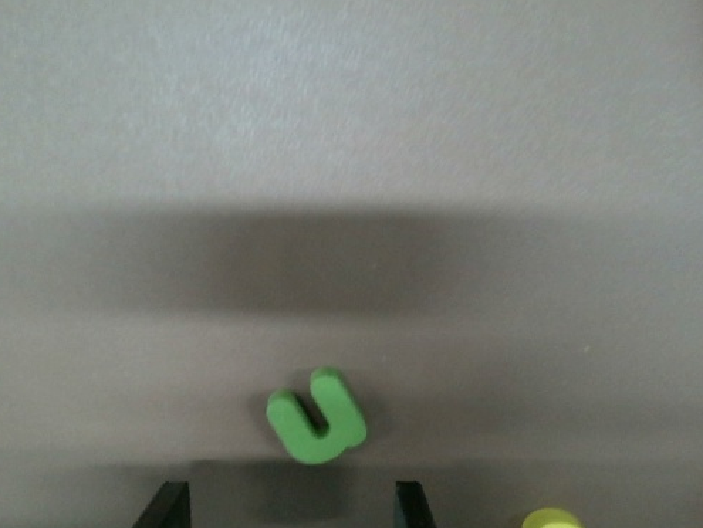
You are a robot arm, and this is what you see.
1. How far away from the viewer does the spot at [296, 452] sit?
0.158 m
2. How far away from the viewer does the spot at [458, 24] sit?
0.146 m
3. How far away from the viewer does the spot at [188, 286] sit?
0.152 m
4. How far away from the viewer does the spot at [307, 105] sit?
0.147 m
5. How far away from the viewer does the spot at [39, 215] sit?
0.146 m
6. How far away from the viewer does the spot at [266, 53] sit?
0.144 m
